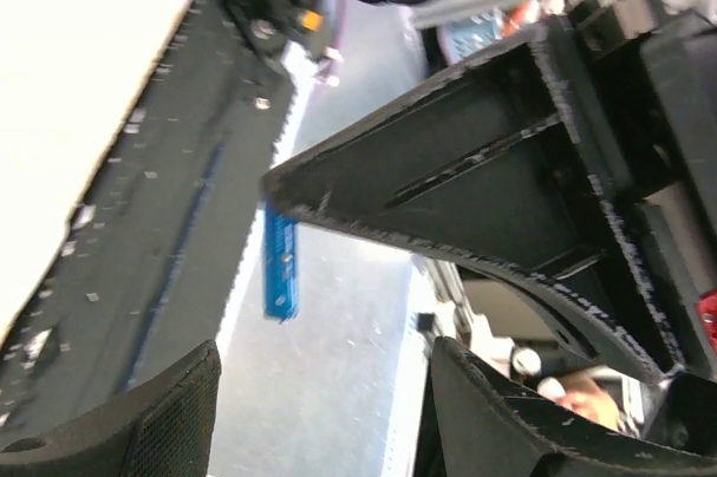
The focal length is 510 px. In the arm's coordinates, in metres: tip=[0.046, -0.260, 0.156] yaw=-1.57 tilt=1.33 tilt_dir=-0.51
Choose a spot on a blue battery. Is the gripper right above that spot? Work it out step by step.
Blue battery: pixel (281, 227)
Where the gripper would land: (22, 350)
Gap right in the picture ≈ -0.009 m (as if seen from straight overhead; perspective puts the point's pixel right of the landing spot)
Gap up in the picture ≈ 0.036 m
Picture right, in the arm's axes = (cos(yaw), sin(yaw)) = (cos(-1.57), sin(-1.57)) = (0.001, -1.000)
Picture up, in the arm's axes = (-sin(yaw), cos(yaw)) = (1.000, 0.001)
Move = gap right × picture right + gap up × picture up = -0.009 × (0.001, -1.000) + 0.036 × (1.000, 0.001) = (0.036, 0.009) m
Target = tip + move = (0.046, -0.260) + (0.036, 0.009) = (0.082, -0.251) m
Length of the move = √(0.036² + 0.009²) = 0.037 m
Lined up (within 0.02 m)? 0.037 ≥ 0.02, so no
